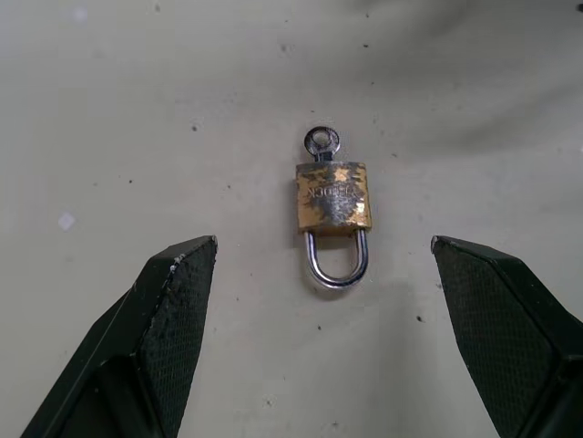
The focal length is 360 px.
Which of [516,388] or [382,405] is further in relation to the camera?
[382,405]

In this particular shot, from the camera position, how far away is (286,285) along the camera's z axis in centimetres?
11.0

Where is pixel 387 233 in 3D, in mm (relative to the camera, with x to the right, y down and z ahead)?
(31, 4, 115)

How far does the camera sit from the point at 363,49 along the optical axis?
0.14 metres

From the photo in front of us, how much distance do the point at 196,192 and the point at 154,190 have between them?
14mm

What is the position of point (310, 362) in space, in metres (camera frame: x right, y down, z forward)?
(0.005, 0.041, 0.103)

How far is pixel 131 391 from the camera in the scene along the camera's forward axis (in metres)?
0.06

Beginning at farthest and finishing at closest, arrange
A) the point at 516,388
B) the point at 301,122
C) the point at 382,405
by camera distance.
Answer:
the point at 301,122 → the point at 382,405 → the point at 516,388

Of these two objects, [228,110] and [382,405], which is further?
[228,110]

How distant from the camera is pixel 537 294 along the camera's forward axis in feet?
0.22

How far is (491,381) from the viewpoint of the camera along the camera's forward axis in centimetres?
7.5

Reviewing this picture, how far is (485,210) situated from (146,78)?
0.13 meters

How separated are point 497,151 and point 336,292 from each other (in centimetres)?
7.6

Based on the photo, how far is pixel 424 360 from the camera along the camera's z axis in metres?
0.10

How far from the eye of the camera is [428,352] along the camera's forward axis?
10.4cm

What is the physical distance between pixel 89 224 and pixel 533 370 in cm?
12.1

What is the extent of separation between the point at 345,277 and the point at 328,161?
0.122 ft

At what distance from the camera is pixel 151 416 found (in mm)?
65

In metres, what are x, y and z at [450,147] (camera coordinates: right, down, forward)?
(0.055, -0.025, 0.124)

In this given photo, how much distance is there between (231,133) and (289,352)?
7.4cm

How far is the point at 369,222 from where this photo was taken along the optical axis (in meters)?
0.11

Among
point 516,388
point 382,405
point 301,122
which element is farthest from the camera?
point 301,122

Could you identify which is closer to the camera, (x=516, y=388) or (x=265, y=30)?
(x=516, y=388)
